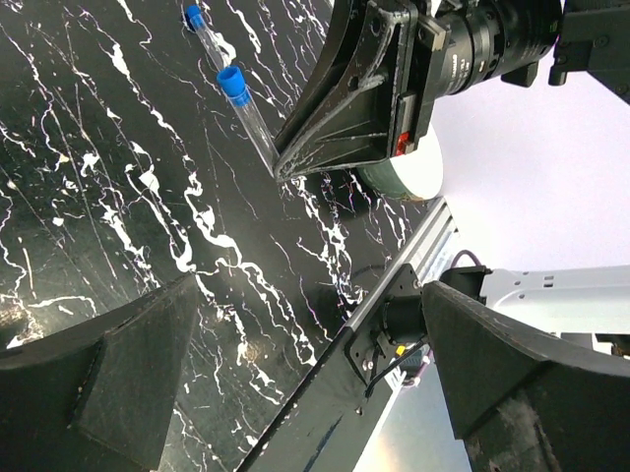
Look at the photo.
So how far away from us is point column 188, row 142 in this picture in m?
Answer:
0.367
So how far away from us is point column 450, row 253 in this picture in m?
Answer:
0.719
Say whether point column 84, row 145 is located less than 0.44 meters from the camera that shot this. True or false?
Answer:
True
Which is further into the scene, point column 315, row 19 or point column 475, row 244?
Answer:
point column 475, row 244
